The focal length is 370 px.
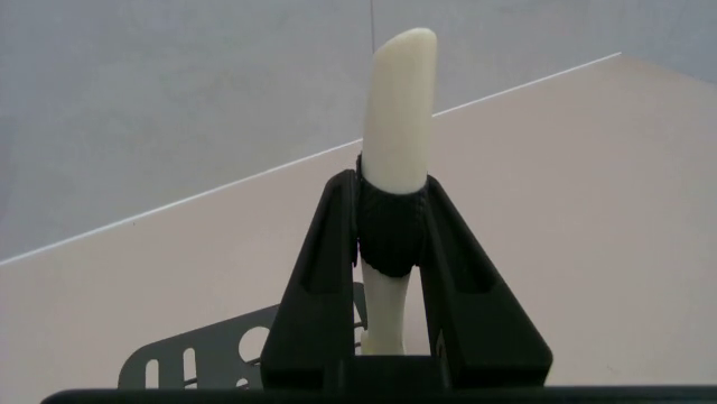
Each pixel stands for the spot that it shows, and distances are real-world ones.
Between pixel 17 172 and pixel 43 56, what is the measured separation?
0.479 ft

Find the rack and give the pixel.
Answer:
[192,361]

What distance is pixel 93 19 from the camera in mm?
383

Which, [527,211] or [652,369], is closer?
[652,369]

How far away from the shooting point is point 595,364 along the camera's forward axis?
0.36 m

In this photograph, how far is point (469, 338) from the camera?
63 mm

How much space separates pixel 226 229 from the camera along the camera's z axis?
52.1 centimetres

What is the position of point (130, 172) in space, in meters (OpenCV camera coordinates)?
(-0.309, -0.049, 0.497)

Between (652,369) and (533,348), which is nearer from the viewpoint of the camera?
(533,348)

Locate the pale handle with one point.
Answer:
(400, 107)

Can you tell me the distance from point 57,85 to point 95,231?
0.21 meters

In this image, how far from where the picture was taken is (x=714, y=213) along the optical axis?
0.50 meters

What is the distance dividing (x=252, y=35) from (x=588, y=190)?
51.0cm

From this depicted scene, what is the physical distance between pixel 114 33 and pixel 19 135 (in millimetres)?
161

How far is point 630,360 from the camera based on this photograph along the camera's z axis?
358mm

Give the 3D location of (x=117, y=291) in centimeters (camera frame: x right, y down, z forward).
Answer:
(-29.8, 10.3, 45.2)

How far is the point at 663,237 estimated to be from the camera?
1.547 feet

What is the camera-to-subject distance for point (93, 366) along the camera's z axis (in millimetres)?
385
